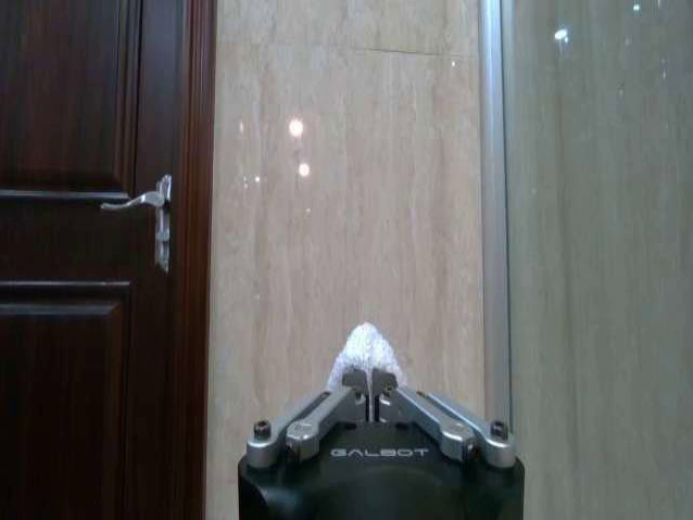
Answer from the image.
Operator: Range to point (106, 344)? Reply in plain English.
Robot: 71.2 centimeters, roughly.
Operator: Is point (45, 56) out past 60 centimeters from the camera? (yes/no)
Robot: Yes.
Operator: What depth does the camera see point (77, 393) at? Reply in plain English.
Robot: It's about 70.3 centimeters away.
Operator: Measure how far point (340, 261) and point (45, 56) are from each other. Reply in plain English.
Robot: Close to 70.7 centimeters.
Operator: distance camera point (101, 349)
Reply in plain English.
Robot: I'd estimate 71.1 centimeters.
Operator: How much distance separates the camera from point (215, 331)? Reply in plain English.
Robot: I'd say 63.4 centimeters.
